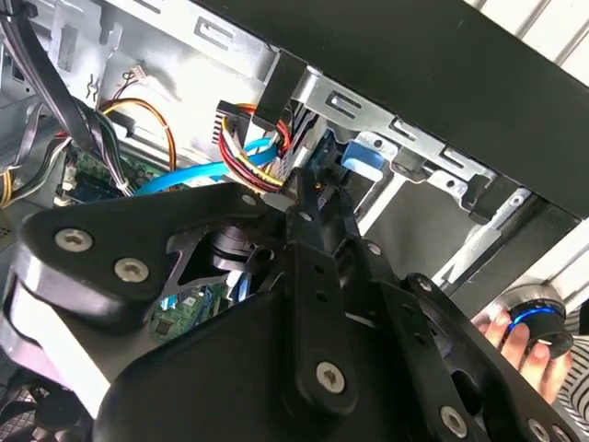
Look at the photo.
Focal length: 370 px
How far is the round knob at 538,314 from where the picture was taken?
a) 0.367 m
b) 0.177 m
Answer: a)
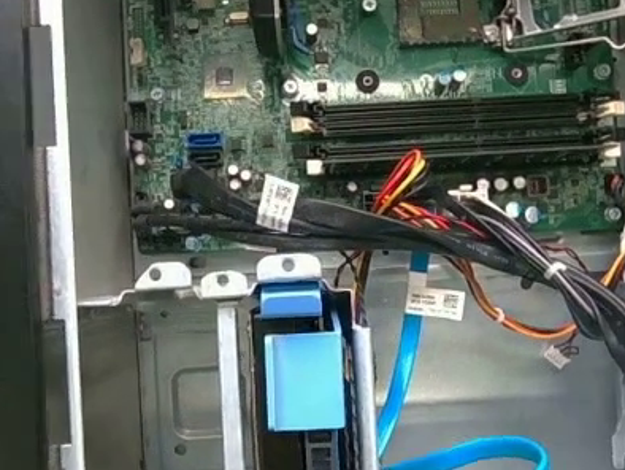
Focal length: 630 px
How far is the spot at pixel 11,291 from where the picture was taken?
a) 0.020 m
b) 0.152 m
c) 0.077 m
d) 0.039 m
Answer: b)
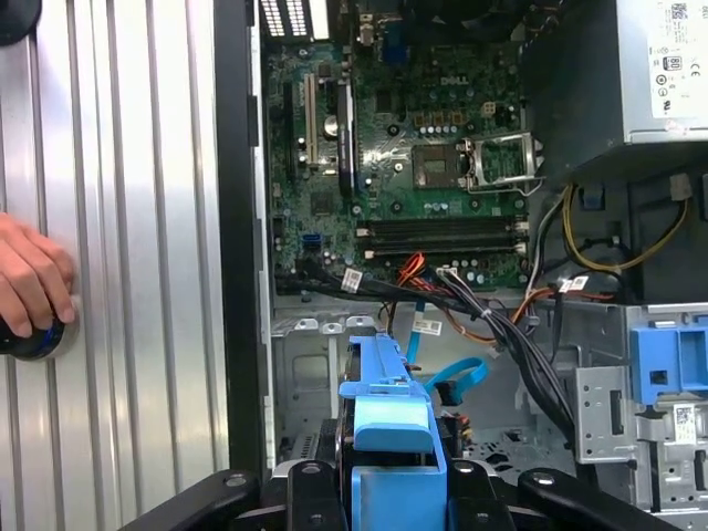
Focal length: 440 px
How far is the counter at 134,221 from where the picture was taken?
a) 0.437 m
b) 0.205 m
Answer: a)
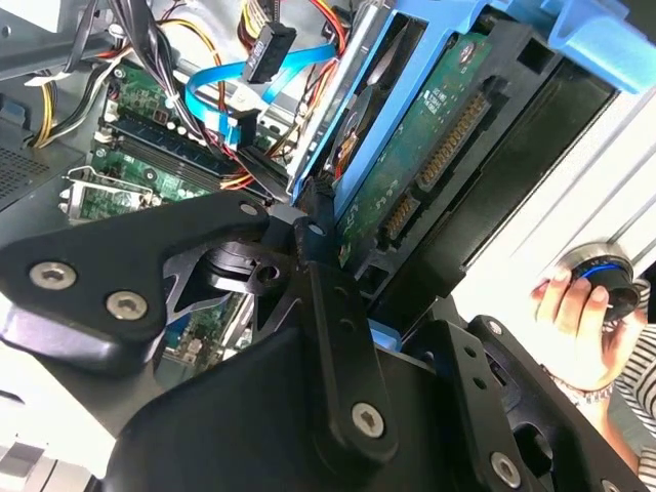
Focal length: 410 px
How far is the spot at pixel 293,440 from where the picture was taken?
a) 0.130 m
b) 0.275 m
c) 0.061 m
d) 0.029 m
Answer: c)
